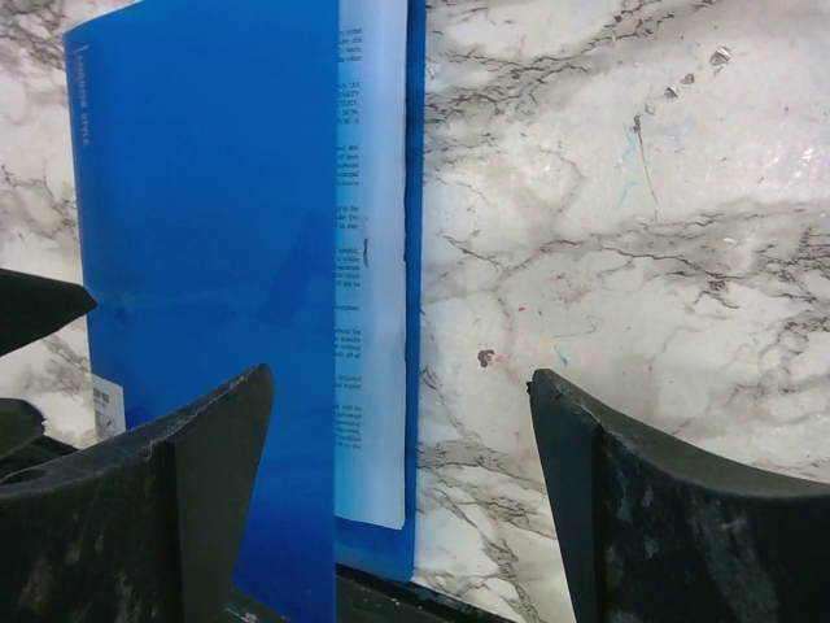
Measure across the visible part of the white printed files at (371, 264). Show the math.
Actual size ~ 3.7 cm
Opposite edges: (336, 264), (405, 264)
Apparent size = 405 - 336 = 69 px
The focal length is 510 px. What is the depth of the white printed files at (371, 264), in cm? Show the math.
Distance from the camera = focal length * actual size / apparent size = 510 * 3.7 / 69 = 27.3 cm
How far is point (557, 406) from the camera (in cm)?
11.9
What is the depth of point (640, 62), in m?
0.203
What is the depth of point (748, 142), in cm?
19.2
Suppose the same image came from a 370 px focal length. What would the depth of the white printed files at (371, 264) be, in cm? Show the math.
Distance from the camera = focal length * actual size / apparent size = 370 * 3.7 / 69 = 19.8 cm
